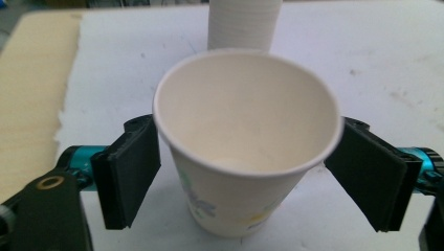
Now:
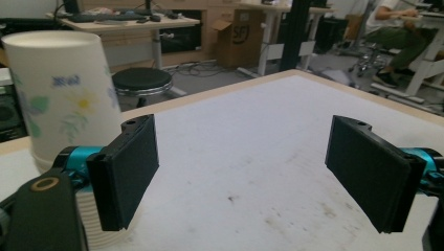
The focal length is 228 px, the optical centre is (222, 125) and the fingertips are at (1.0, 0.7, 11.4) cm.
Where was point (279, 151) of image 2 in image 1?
[404, 51]
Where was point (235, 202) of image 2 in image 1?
[356, 75]
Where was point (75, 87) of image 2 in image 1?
out of view
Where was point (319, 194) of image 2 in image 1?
out of view
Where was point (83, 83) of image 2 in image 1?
out of view
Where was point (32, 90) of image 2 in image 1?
out of view
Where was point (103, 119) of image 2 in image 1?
out of view
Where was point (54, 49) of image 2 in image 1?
out of view
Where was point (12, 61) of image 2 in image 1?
out of view
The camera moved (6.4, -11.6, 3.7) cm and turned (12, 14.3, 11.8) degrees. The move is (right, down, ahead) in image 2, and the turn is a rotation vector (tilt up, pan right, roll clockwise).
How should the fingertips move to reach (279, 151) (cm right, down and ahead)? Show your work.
In image 1: (404, 51)
Lens distortion: small
Without the rotation = (404, 51) rotated by (-12, -14.3, -11.8) degrees = (308, 84)
Shift in y = 84 - 151 = -67 px
Pixels from centre = 84 - 125 = -41 px
Depth = (focal length * move down - pixels from centre * move ahead) / shift = (228 * (-11.6) - (-41) * 3.7) / (-67) = (-2644.8 - (-151.7)) / (-67) = -2493.1 / (-67) = 37.2 cm
Right of the camera = (x - centre x) * depth / focal length = (279 - 222) * 37.2 / 228 = 9.3 cm
Down from the camera = (y - centre y) * depth / focal length = (151 - 125) * 37.2 / 228 = 4.2 cm
Offset = (right, down, depth) - fingertips = (9.3, 4.2, 37.2) - (1.0, 0.7, 11.4) = (8.3, 3.5, 25.8) cm
Is that point where the fingertips would close? no
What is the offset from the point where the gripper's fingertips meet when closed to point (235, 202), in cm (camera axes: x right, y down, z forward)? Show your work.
In image 1: (356, 75)
Lens distortion: small
Without the rotation = (356, 75) rotated by (-12, -14.3, -11.8) degrees = (279, 108)
Shift in y = 108 - 202 = -94 px
Pixels from centre = 108 - 125 = -17 px
Depth = (focal length * move down - pixels from centre * move ahead) / shift = (228 * (-11.6) - (-17) * 3.7) / (-94) = (-2644.8 - (-62.9)) / (-94) = -2581.9 / (-94) = 27.5 cm
Right of the camera = (x - centre x) * depth / focal length = (235 - 222) * 27.5 / 228 = 1.6 cm
Down from the camera = (y - centre y) * depth / focal length = (202 - 125) * 27.5 / 228 = 9.3 cm
Offset = (right, down, depth) - fingertips = (1.6, 9.3, 27.5) - (1.0, 0.7, 11.4) = (0.6, 8.6, 16.1) cm
Is that point where the fingertips would close? no
